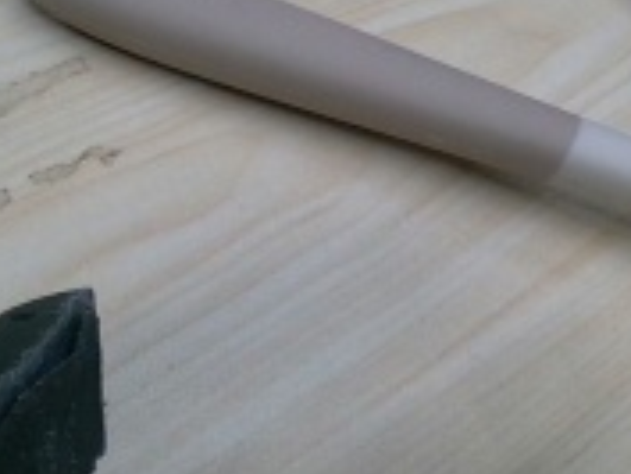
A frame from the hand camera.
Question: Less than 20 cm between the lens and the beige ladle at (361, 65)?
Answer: yes

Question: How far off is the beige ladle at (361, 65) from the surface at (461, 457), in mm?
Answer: around 81 mm

